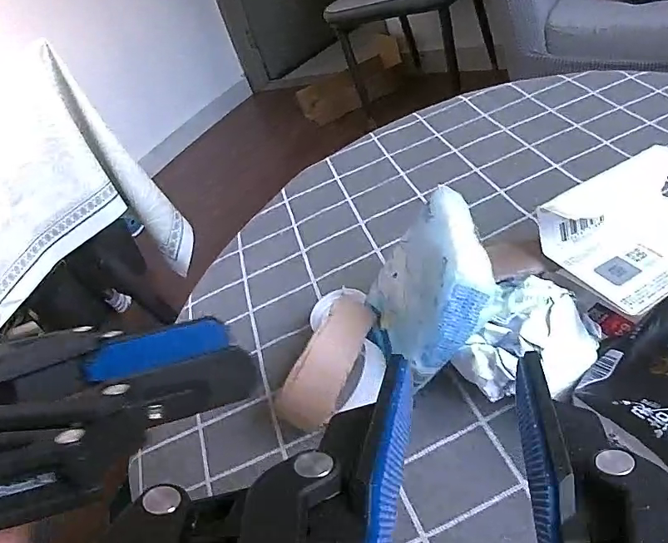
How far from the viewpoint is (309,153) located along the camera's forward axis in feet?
5.453

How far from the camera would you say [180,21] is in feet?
6.738

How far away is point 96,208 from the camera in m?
0.681

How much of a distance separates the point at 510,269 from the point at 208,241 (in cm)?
136.7

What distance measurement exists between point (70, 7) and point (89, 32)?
0.139 meters

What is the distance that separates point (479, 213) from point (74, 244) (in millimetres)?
618

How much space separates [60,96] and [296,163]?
41.67 inches

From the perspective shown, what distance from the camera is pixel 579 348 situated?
0.169 m

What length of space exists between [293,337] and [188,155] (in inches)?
80.46

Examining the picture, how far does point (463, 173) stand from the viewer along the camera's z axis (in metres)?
0.314

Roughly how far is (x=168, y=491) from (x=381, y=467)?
0.122ft

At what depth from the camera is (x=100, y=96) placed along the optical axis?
6.149ft

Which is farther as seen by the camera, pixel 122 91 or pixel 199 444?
pixel 122 91

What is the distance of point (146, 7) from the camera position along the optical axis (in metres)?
1.913

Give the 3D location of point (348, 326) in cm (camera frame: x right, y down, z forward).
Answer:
(0.5, 2.2, 20.2)

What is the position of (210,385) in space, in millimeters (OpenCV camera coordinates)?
(-41, 36, 159)

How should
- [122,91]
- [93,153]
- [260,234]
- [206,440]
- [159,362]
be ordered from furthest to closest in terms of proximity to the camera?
1. [122,91]
2. [93,153]
3. [260,234]
4. [206,440]
5. [159,362]

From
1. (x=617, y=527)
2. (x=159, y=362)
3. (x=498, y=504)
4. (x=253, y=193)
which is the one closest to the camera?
(x=617, y=527)

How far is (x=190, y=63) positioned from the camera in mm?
2160

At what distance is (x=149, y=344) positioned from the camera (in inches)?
7.51

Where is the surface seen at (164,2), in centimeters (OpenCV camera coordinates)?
(-82.2, -114.1, 196.8)

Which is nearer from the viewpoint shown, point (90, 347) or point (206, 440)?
point (90, 347)
